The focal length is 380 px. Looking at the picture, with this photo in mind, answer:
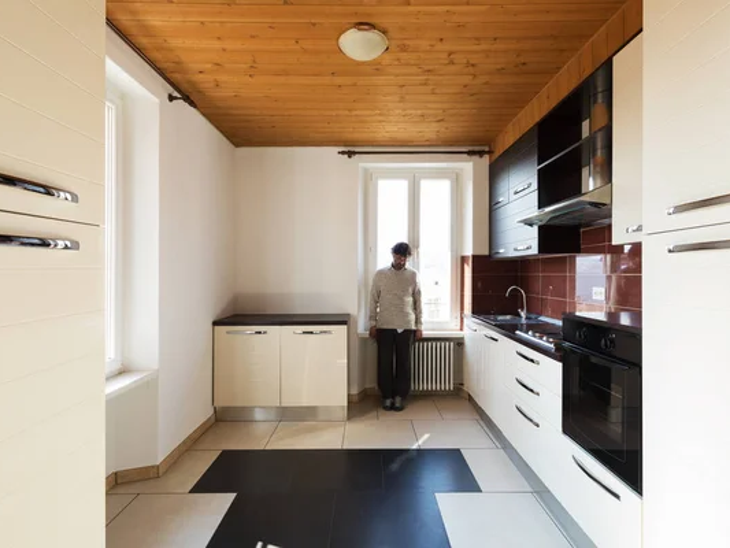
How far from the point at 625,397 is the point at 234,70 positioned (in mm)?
2634

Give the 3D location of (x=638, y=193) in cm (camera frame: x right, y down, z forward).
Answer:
(121, -35, 168)

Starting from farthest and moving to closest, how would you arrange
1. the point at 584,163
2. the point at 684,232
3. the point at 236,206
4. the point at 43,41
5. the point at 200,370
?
the point at 236,206
the point at 200,370
the point at 584,163
the point at 684,232
the point at 43,41

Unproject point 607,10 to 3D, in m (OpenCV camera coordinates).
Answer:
(1.16, -1.26, 1.82)

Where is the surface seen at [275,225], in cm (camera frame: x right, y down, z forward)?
(-87, -48, 380)

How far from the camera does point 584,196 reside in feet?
6.51

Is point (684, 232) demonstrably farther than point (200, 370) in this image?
No

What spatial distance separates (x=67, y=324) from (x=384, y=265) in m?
3.28

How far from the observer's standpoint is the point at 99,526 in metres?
0.99

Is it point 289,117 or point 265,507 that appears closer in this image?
point 265,507

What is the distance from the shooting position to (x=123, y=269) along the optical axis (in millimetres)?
2363

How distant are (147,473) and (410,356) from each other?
2.18 metres

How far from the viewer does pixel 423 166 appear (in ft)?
13.0

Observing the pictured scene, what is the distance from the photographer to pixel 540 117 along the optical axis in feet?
8.67

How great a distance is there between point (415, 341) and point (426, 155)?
1821mm

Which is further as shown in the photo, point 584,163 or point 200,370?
point 200,370

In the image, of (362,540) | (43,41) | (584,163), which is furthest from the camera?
(584,163)

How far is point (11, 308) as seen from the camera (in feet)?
2.39

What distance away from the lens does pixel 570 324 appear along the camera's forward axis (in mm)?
1830

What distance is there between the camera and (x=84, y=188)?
3.02ft

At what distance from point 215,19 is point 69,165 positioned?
1.45 metres

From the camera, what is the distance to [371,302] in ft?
11.8

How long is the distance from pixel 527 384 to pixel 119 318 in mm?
2472
